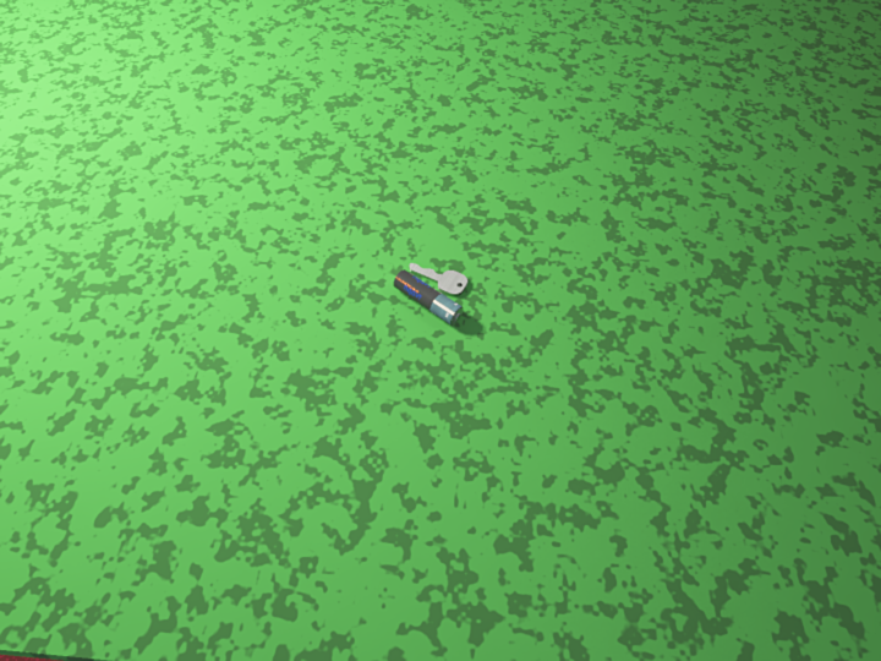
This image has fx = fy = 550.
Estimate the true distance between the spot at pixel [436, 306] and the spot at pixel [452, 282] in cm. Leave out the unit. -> 3
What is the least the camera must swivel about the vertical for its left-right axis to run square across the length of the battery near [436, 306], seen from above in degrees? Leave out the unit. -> 52
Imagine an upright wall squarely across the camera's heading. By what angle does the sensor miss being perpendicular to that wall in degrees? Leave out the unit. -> 32
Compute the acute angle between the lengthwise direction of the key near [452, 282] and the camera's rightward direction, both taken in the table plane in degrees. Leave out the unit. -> 28
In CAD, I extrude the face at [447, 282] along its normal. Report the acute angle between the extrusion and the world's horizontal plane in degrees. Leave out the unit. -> 89
